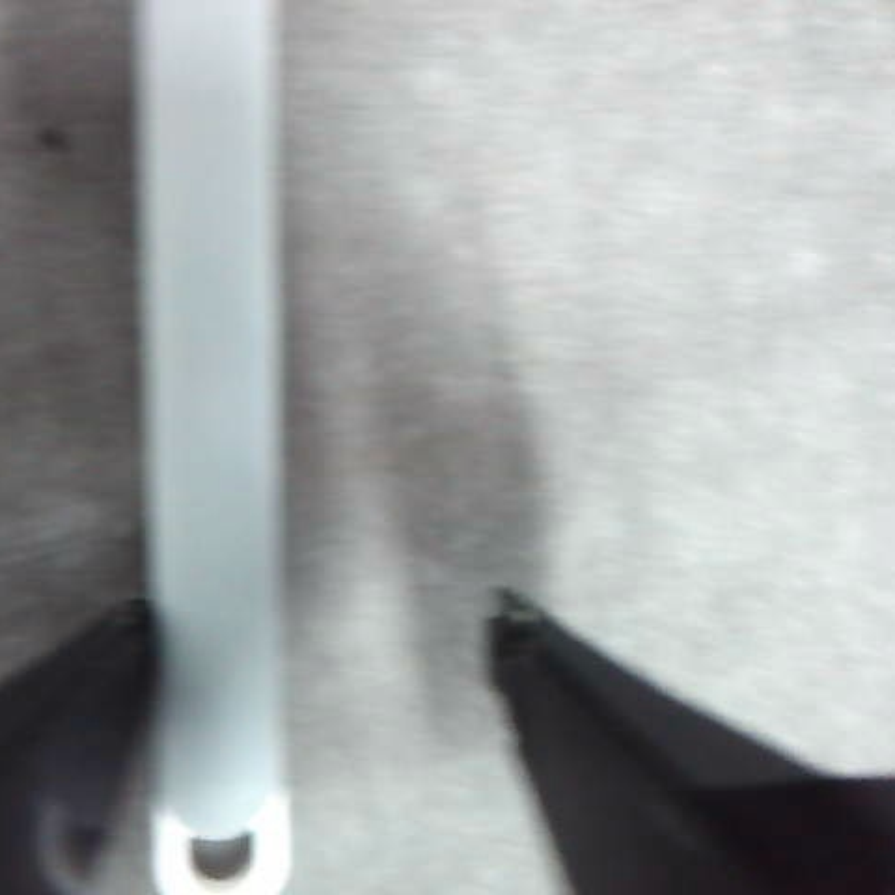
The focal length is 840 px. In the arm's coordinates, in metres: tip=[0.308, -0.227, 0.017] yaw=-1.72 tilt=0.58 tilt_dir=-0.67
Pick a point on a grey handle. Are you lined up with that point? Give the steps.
Grey handle: at (207, 429)
Going straight down, the gripper lands at: (309, 617)
Gap right in the picture ~ -0.020 m
Gap up in the picture ~ 0.027 m
Picture right, in the arm's axes = (cos(yaw), sin(yaw)) = (cos(-1.72), sin(-1.72)) = (-0.149, -0.989)
Picture up, in the arm's axes = (-sin(yaw), cos(yaw)) = (0.989, -0.149)
Move = gap right * picture right + gap up * picture up = -0.020 * (-0.149, -0.989) + 0.027 * (0.989, -0.149) = (0.030, 0.016) m
Goal = tip + move = (0.308, -0.227) + (0.030, 0.016) = (0.338, -0.211) m
Length of the move = sqrt(0.030**2 + 0.016**2) = 0.034 m
Lined up (within 0.02 m)? 0.034 >= 0.02, so no
